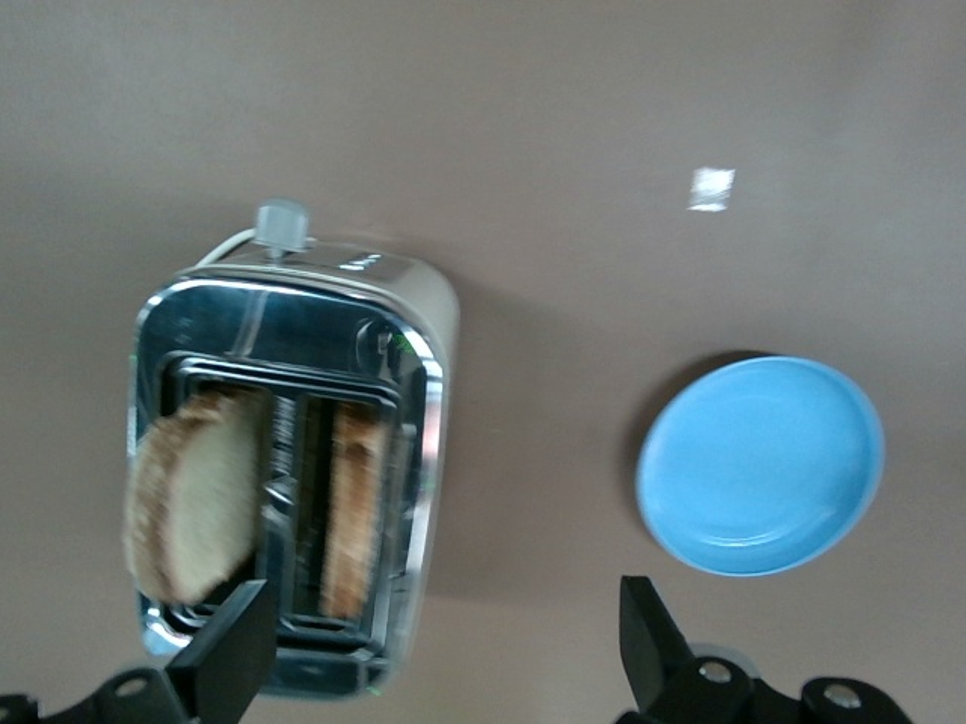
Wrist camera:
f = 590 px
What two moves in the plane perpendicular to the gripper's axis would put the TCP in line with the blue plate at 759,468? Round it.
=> Move the gripper 9 in right and 2 in down.
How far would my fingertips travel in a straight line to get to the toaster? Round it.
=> About 6 in.
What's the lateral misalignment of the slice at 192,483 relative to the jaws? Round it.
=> About 5 in left, I think.
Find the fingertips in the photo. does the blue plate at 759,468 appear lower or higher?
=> The blue plate at 759,468 is higher in the photo.
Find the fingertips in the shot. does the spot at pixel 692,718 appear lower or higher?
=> In the shot, the spot at pixel 692,718 appears lower than the fingertips.
